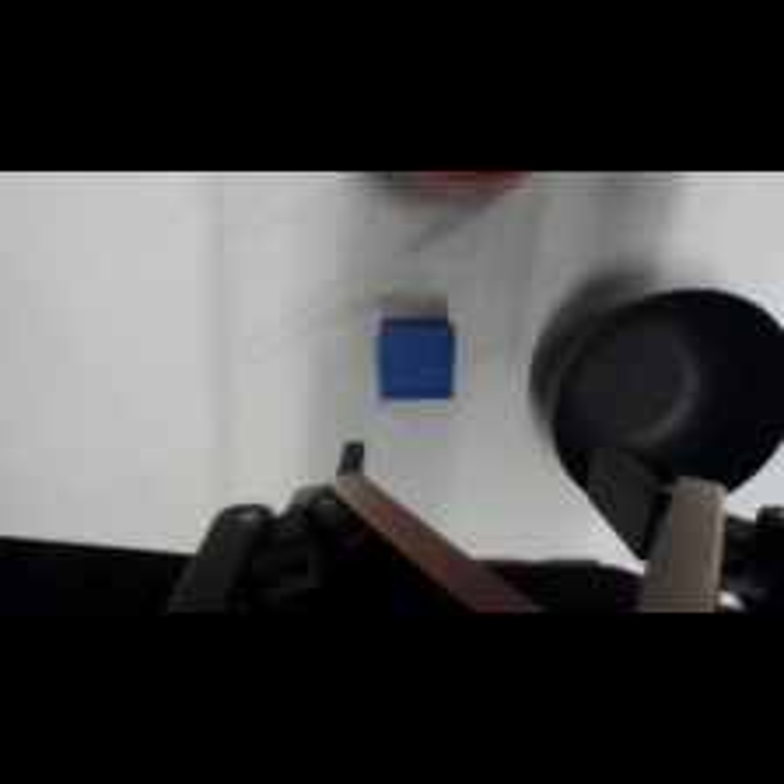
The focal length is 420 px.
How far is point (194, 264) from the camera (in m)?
0.35
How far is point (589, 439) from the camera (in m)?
0.38
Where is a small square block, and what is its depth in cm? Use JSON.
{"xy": [418, 358], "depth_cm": 32.1}
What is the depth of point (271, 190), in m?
0.33
